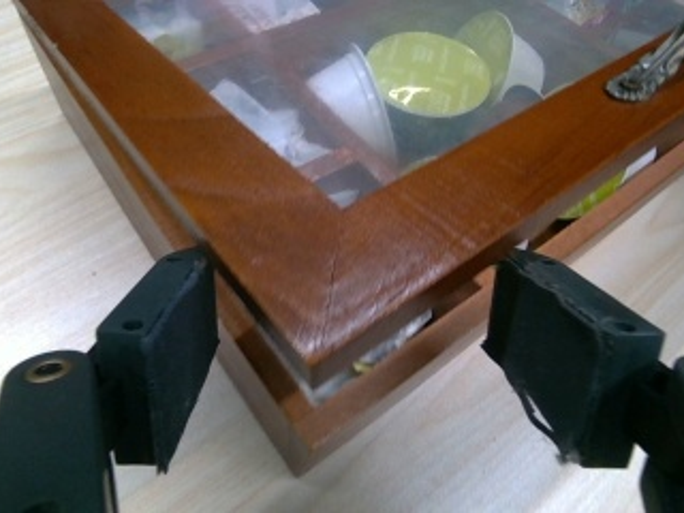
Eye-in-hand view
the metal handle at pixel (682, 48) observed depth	13.7 centimetres.
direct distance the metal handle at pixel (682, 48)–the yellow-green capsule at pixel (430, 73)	8.2 centimetres.
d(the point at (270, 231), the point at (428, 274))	3.0 centimetres.
